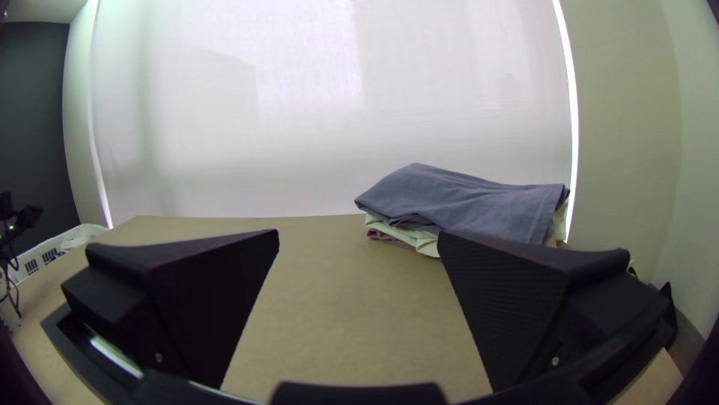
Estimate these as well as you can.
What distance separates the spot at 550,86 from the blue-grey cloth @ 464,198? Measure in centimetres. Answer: Approx. 51.8 centimetres.
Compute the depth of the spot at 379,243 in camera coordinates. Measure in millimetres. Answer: Approx. 425 millimetres.
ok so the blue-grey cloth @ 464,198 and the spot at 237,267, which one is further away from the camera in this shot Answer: The blue-grey cloth @ 464,198.
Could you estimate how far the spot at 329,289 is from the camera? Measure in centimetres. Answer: Approx. 31.1 centimetres.
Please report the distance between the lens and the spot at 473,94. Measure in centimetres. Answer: Approx. 58.1 centimetres.
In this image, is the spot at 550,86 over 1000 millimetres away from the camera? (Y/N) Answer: N.
